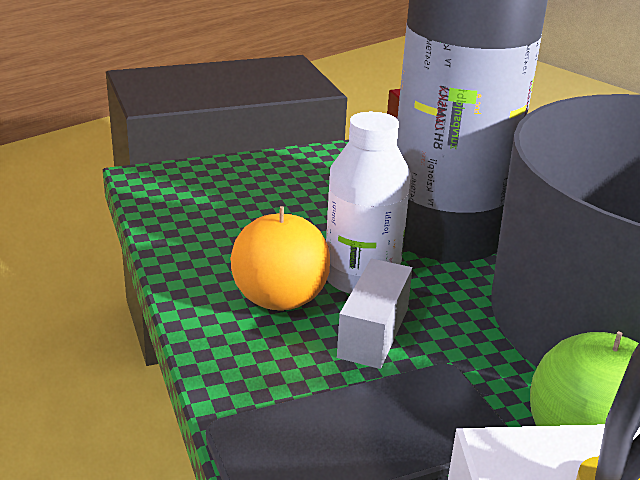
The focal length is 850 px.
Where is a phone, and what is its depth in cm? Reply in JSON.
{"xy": [355, 430], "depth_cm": 44.2}
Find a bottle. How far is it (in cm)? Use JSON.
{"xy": [366, 200], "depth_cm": 52.5}
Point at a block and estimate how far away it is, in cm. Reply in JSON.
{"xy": [374, 313], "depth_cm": 49.0}
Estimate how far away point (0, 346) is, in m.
1.901
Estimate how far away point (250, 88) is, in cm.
171.1
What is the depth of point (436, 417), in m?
0.453
